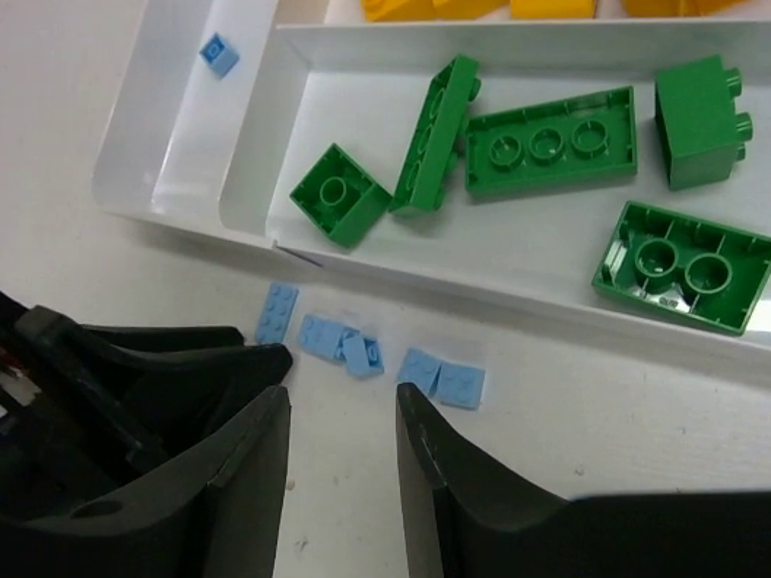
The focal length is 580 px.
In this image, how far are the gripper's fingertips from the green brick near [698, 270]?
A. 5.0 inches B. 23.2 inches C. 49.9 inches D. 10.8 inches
A. 5.0 inches
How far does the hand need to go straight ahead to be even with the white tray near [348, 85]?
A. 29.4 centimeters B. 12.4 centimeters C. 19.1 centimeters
C. 19.1 centimeters
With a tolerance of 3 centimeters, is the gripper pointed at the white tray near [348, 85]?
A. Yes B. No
A. Yes
